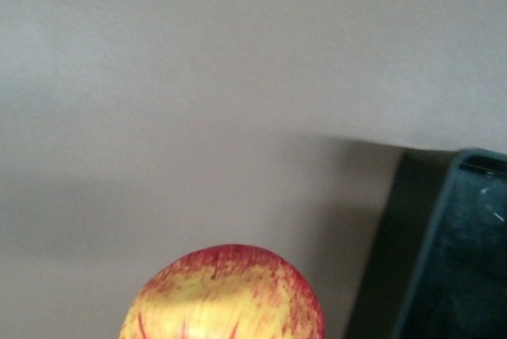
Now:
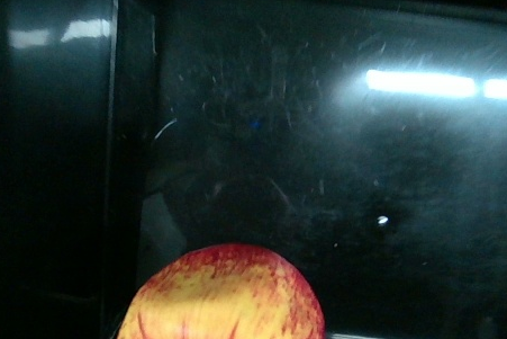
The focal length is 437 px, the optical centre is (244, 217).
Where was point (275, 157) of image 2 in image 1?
[473, 263]
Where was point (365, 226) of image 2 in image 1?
out of view
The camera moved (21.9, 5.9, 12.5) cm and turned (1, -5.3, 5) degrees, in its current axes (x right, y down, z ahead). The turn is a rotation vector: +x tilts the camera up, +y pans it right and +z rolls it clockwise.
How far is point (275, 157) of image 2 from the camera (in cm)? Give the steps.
In image 1: (473, 263)
Lens distortion: small
Corrected for the turn = (473, 263) rotated by (-1, 5.3, -5) degrees = (531, 250)
Disparity in x = 531 − 275 = 256 px
Pixels from centre = 531 − 244 = 287 px
Depth = (focal length × move right − pixels from centre × move ahead) / disparity = (437 × 21.9 − 287 × 12.5) / 256 = (9570.3 − 3587.5) / 256 = 5982.8 / 256 = 23.4 cm
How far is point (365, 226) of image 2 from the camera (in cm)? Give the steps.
In image 1: out of view, so can't triangulate
Estimated depth ≈ 23.5 cm
